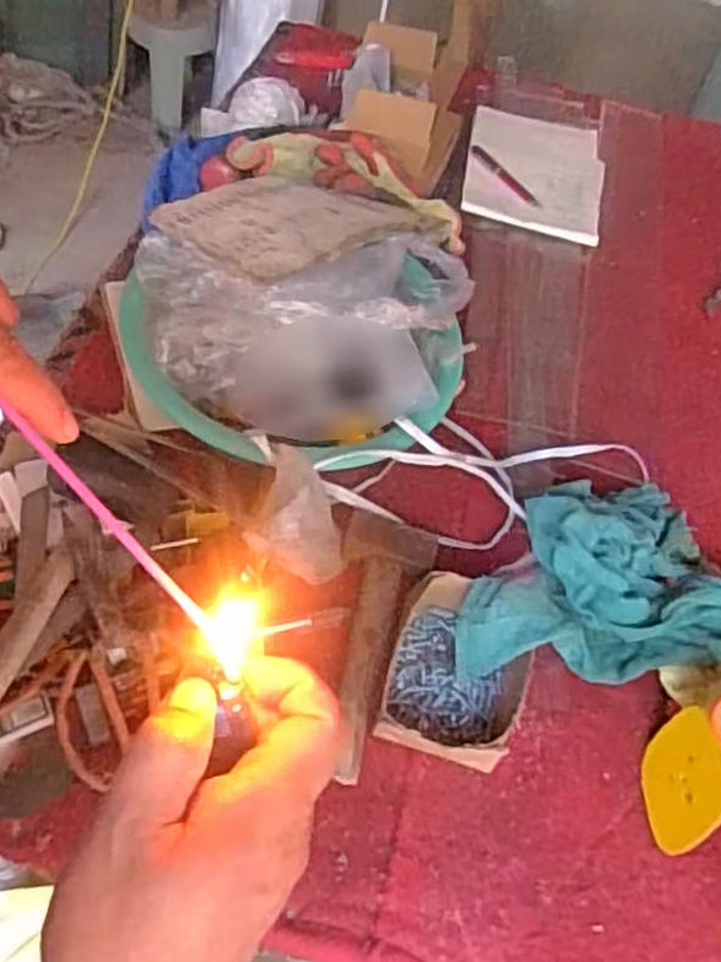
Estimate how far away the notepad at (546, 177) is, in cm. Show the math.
Opposite edges: (466, 161), (603, 191)
True size: about 19.1 cm
Size in the image = sqrt((603 - 466)^2 + (191 - 161)^2) = 140 px
Focal length: about 840 px
Depth = focal length * true size / size in the image = 840 * 19.1 / 140 = 114.6 cm
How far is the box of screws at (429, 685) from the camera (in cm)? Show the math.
Opposite edges: (475, 582), (419, 752)
True size: about 14.1 cm
Size in the image = sqrt((475 - 419)^2 + (752 - 582)^2) = 179 px
Depth = focal length * true size / size in the image = 840 * 14.1 / 179 = 66.2 cm
